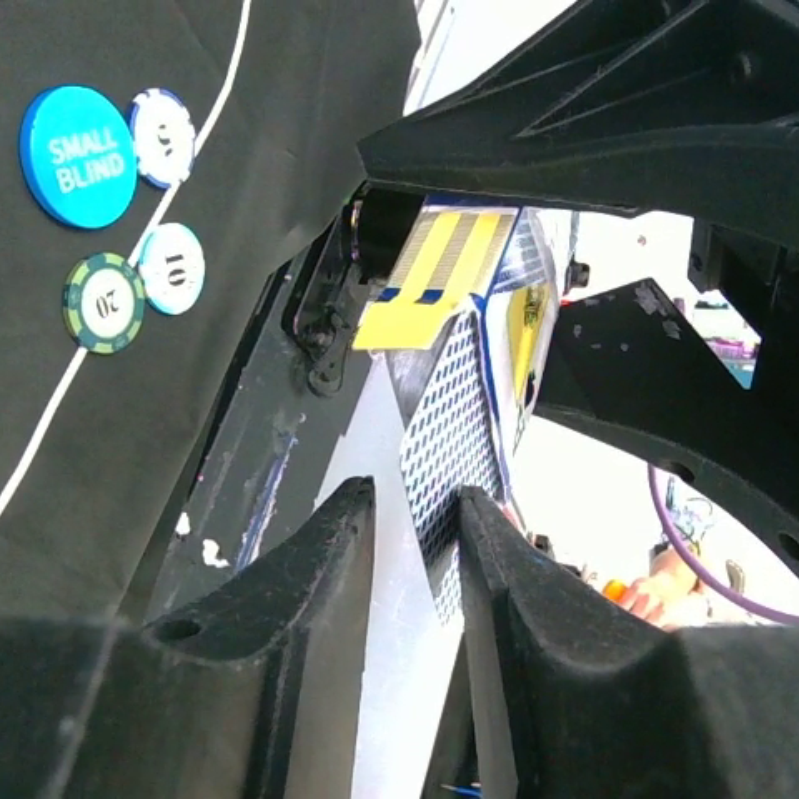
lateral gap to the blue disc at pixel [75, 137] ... 12 cm to the left.
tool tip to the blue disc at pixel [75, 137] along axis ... 16 cm.
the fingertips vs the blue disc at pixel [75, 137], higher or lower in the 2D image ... Lower.
